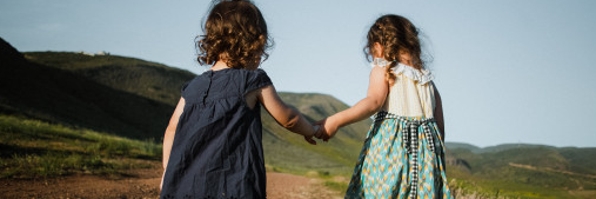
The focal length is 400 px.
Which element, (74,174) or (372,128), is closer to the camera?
(372,128)

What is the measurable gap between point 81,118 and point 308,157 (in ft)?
94.2

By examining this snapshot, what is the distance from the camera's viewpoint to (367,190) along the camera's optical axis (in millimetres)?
2694

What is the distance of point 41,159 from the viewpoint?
24.8 ft

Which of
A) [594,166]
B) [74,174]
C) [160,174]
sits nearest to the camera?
[74,174]

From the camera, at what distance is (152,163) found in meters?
11.8

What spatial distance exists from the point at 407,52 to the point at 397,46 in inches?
3.6

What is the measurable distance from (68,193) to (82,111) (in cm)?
3533

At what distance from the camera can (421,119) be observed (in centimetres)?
281

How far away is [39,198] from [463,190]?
5.21 metres

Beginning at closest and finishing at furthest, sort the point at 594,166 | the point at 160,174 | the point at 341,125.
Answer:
the point at 341,125 < the point at 160,174 < the point at 594,166

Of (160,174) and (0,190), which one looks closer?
(0,190)

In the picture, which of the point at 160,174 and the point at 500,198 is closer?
the point at 500,198

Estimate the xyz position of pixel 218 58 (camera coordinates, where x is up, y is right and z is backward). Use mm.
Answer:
(263, -509, -2604)

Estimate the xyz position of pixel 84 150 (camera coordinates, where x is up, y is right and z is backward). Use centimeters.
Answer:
(-134, -567, -1095)

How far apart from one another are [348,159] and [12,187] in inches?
2352

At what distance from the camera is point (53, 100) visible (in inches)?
1358

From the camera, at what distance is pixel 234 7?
2.59 meters

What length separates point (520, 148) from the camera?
57059 millimetres

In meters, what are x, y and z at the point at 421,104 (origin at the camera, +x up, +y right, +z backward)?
(-0.03, 0.90, -2.90)

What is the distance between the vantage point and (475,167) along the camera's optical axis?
5657cm

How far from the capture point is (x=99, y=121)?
36742mm

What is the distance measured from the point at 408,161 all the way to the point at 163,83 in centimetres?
6843
